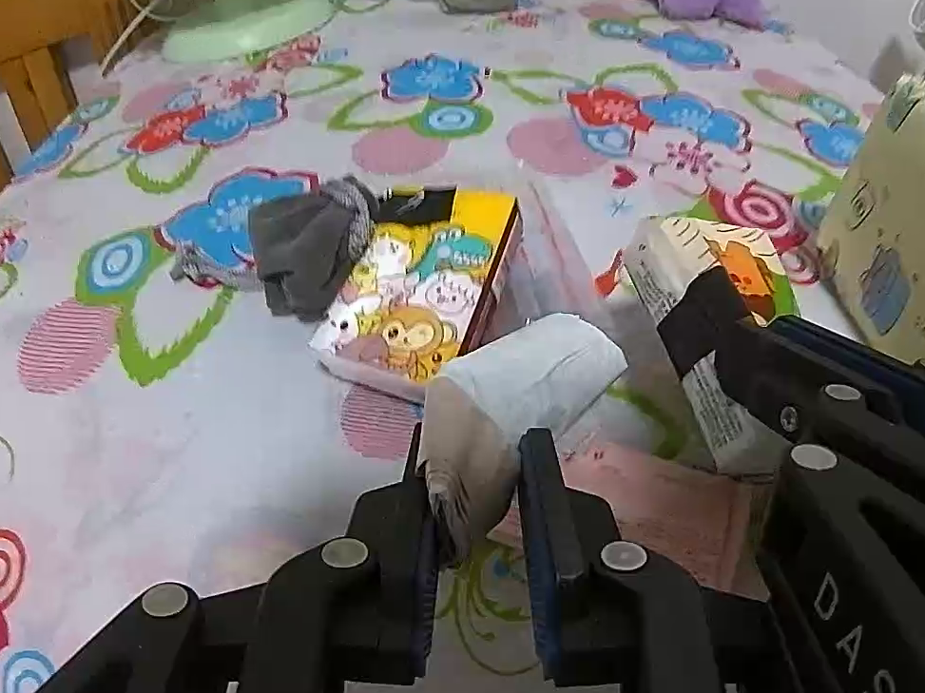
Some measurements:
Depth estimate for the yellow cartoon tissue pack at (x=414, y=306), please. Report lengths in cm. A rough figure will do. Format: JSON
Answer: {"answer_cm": 19}
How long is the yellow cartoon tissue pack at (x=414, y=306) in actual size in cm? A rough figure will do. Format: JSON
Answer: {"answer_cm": 8}
